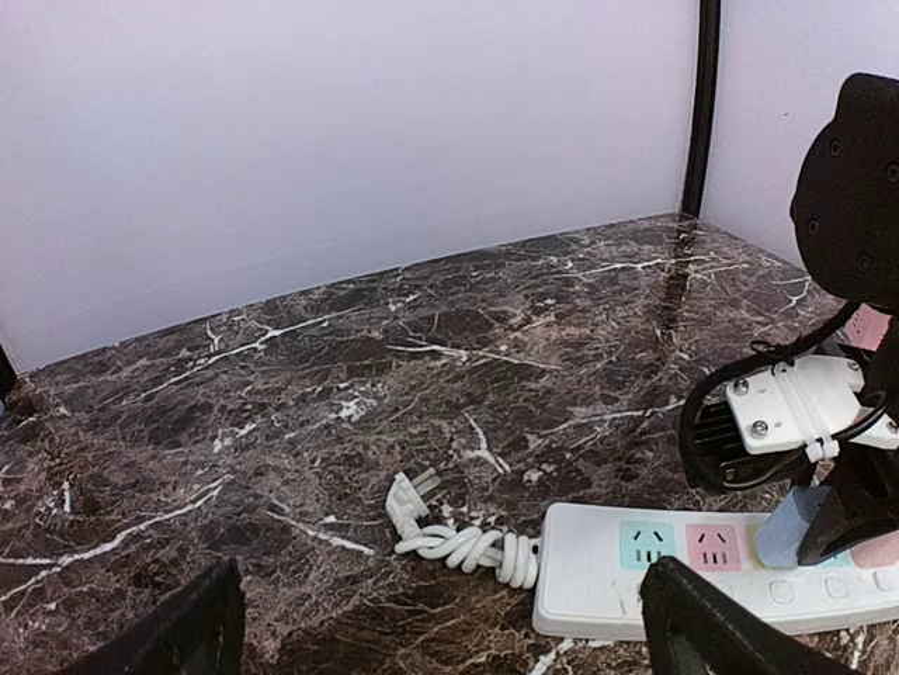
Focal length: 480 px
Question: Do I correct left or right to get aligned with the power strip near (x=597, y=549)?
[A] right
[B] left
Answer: A

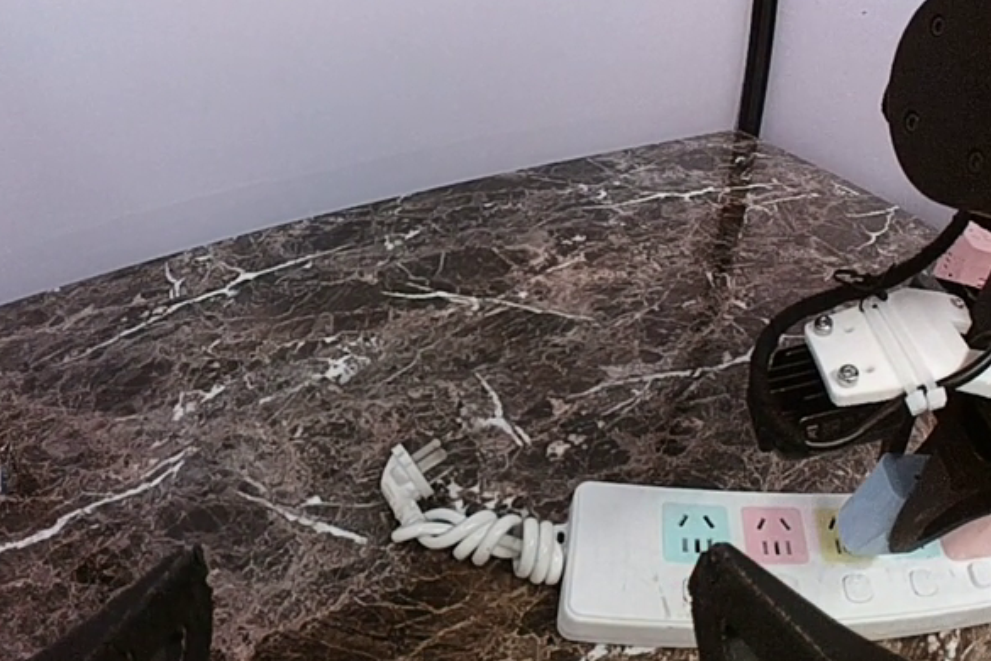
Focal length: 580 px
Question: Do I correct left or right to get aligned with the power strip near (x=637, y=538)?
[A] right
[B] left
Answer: A

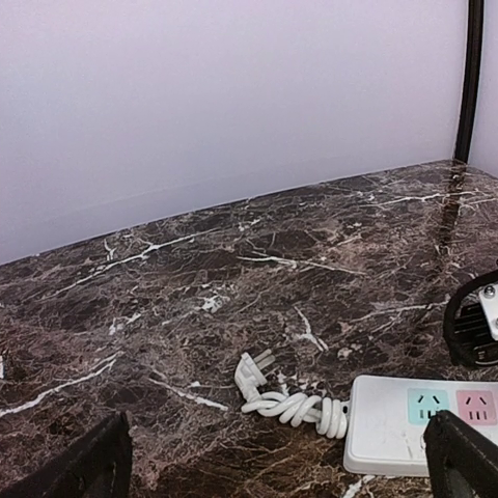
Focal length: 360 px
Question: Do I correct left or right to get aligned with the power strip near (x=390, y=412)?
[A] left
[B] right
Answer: B

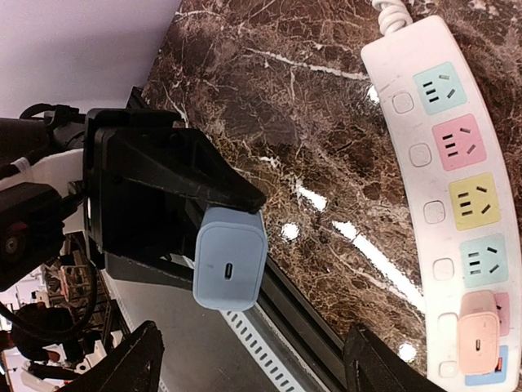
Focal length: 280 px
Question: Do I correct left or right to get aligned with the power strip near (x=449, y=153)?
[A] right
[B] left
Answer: A

